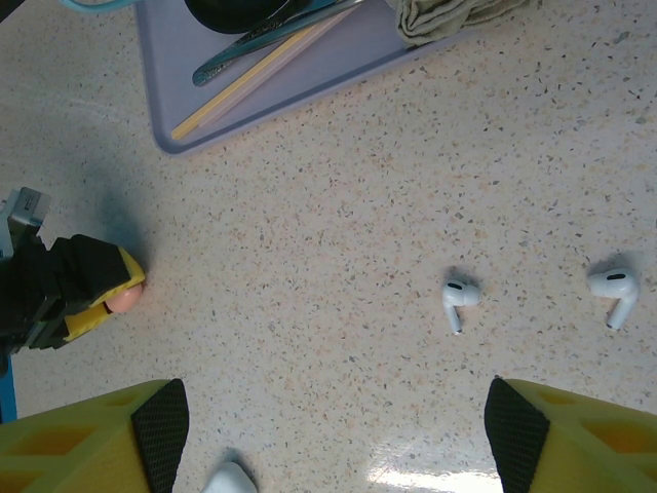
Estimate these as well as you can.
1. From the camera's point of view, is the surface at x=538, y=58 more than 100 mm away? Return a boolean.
true
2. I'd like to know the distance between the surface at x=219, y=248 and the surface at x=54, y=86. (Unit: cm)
The estimated distance from the surface at x=54, y=86 to the surface at x=219, y=248 is 31.9 cm.
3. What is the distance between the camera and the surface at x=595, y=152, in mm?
Looking through the camera, the surface at x=595, y=152 is about 211 mm away.
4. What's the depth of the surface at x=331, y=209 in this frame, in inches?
The z-distance from the camera to the surface at x=331, y=209 is 11.5 in.
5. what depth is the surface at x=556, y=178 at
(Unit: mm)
Measured from the camera, the surface at x=556, y=178 is 220 mm away.
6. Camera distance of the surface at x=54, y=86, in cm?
The camera is separated from the surface at x=54, y=86 by 46.5 cm.
